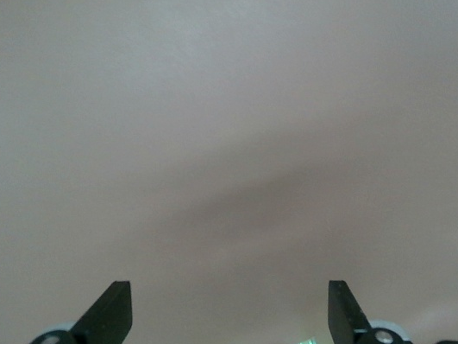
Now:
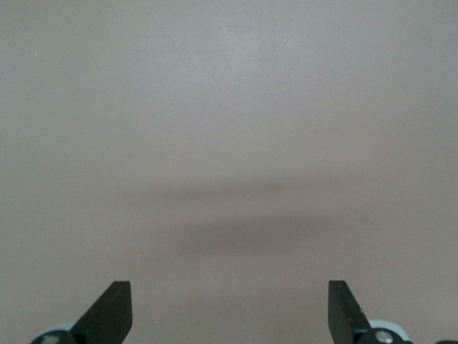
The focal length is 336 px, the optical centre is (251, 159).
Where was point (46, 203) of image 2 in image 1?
[36, 240]
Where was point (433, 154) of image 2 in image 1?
[418, 84]
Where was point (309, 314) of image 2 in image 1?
[330, 276]
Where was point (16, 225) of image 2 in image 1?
[14, 269]
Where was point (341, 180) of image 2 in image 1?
[330, 136]
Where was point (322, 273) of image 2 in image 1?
[333, 234]
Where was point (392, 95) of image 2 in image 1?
[360, 33]
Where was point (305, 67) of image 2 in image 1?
[261, 28]
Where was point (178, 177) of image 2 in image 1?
[161, 179]
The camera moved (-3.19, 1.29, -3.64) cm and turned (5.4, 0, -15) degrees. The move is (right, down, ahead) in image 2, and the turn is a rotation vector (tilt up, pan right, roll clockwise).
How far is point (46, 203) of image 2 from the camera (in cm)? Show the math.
Same point in image 1: (36, 240)
Lens distortion: small
With the camera's turn undone = (36, 240) rotated by (-5.4, 0, 15) degrees = (14, 214)
Parallax in x = 14 - 46 = -32 px
Pixels from centre = 14 - 251 = -237 px
Depth = (focal length * move right - pixels from centre * move ahead) / parallax = (336 * (-3.19) - (-237) * (-3.64)) / (-32) = (-1071.84 - 862.68) / (-32) = -1934.52 / (-32) = 60.5 cm
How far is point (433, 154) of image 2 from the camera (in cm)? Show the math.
Same point in image 1: (418, 84)
Lens distortion: small
With the camera's turn undone = (418, 84) rotated by (-5.4, 0, 15) degrees = (426, 161)
Parallax in x = 426 - 433 = -7 px, too small to triangulate
Estimated depth ~ 61.8 cm
